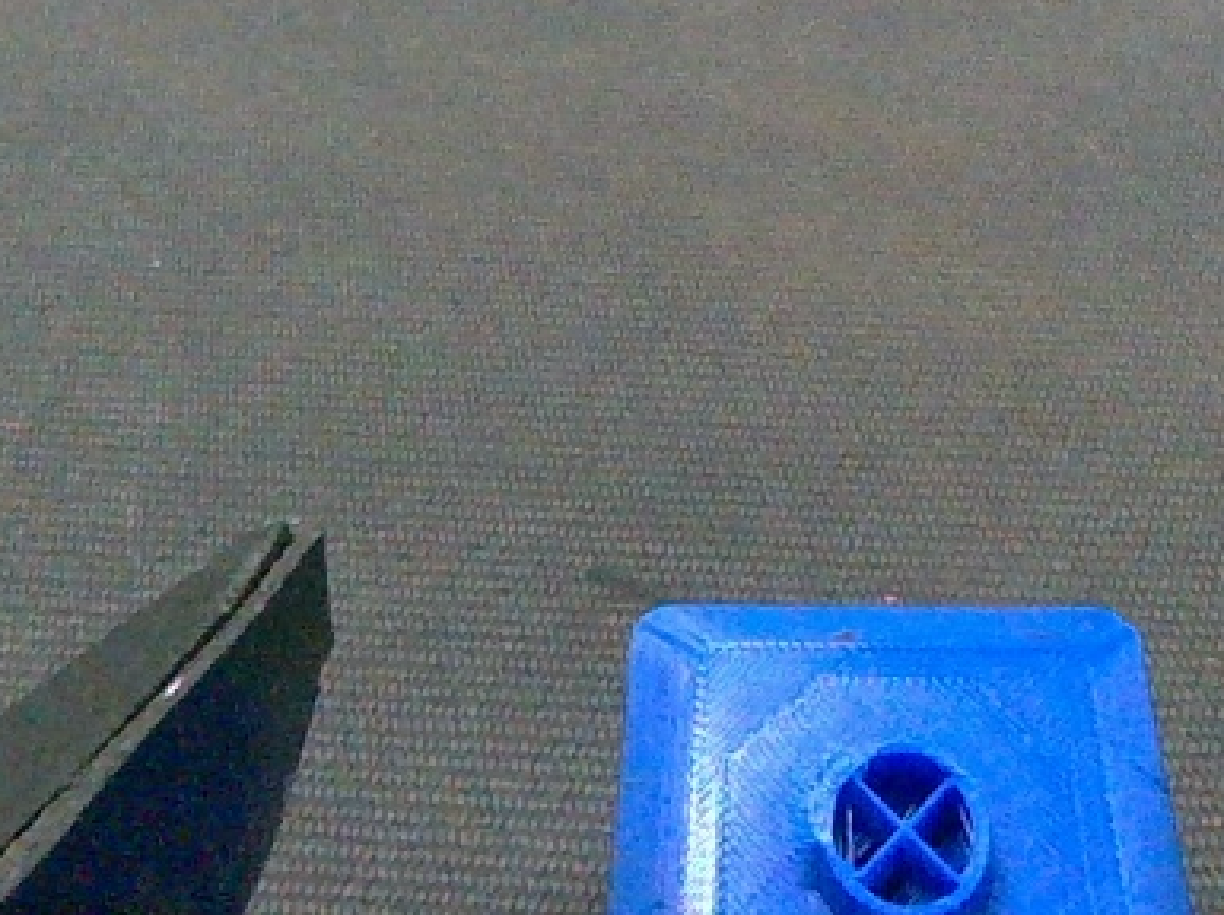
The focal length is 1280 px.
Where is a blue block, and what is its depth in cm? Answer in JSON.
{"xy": [879, 802], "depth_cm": 9.6}
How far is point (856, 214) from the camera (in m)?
0.25
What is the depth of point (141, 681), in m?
0.08
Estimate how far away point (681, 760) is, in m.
0.10
